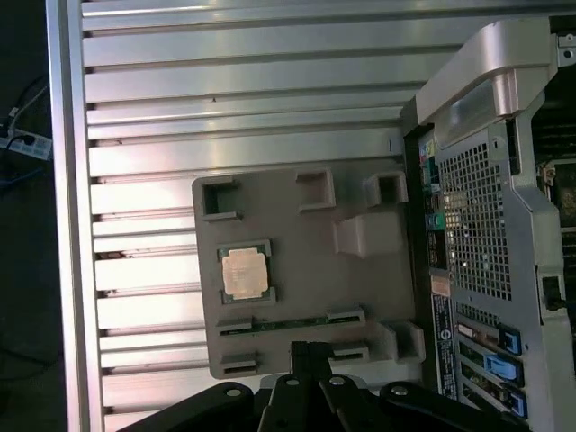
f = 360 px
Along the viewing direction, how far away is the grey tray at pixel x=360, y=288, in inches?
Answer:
14.4 in
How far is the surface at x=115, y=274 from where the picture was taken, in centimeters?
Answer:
36.5 cm
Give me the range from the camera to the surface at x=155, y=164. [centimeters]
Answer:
37.0 cm
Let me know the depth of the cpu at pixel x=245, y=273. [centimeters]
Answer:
34.7 cm
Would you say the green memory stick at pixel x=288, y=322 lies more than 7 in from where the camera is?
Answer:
yep
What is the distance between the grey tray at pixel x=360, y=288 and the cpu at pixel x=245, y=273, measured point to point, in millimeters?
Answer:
118 mm
